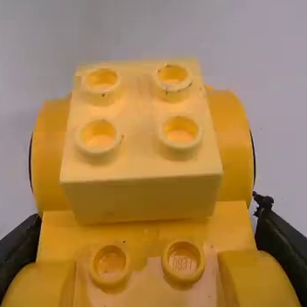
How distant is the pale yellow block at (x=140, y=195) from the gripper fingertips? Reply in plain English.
The pale yellow block at (x=140, y=195) sits 3.1 cm from the gripper's fingertips.

